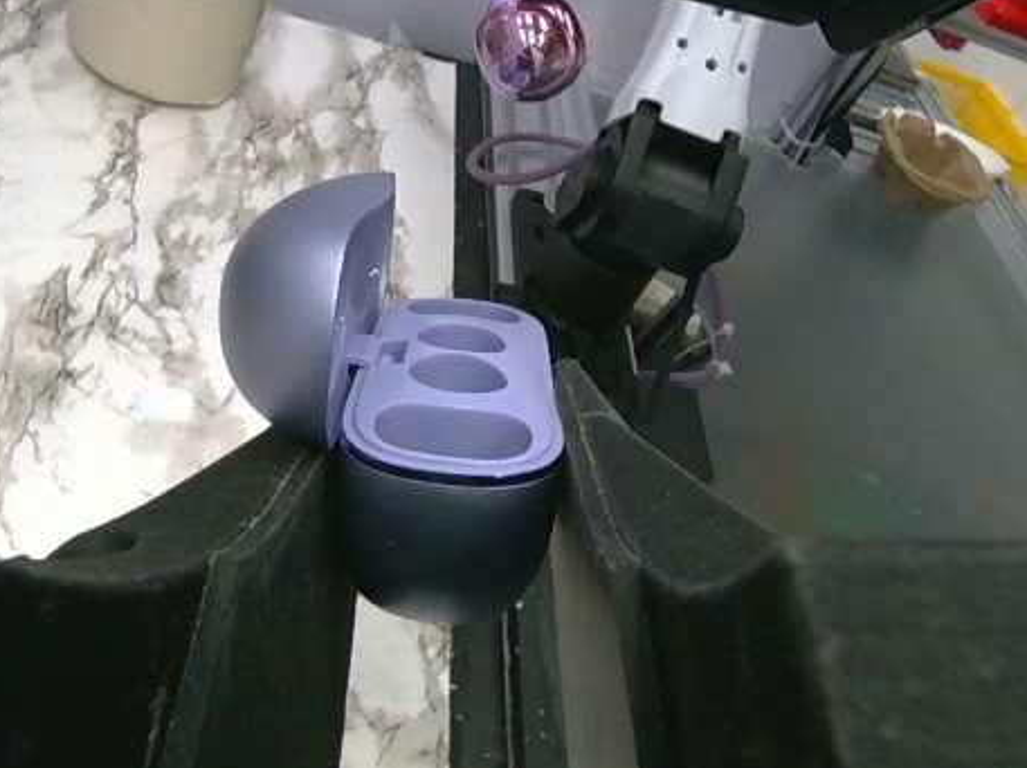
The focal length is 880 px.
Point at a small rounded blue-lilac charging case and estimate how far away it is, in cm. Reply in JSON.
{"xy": [428, 396], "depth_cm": 10.8}
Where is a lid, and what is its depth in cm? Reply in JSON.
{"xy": [302, 286], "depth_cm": 9.3}
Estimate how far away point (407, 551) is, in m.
0.097
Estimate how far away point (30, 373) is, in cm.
39.8
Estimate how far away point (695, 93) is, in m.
0.448
